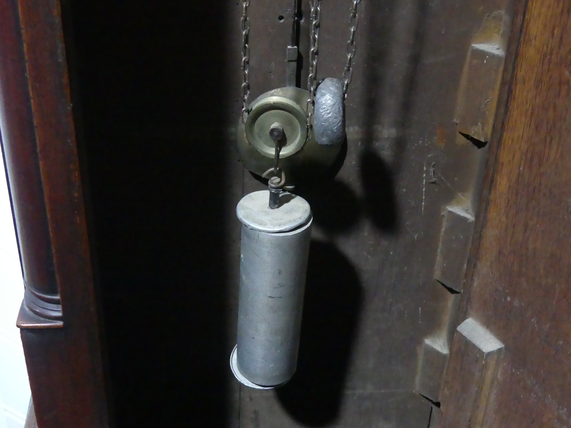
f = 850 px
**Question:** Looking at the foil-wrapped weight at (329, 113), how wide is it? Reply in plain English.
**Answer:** The foil-wrapped weight at (329, 113) is approximately 2.5 cm in width.

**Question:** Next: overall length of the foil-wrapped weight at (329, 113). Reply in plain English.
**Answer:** The longest side of the foil-wrapped weight at (329, 113) is approximately 5.7 cm.

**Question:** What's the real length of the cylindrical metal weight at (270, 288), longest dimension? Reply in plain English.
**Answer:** In the real world, the longest dimension of the cylindrical metal weight at (270, 288) is about 17.6 cm.

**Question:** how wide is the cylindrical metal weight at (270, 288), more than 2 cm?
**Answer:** Yes.

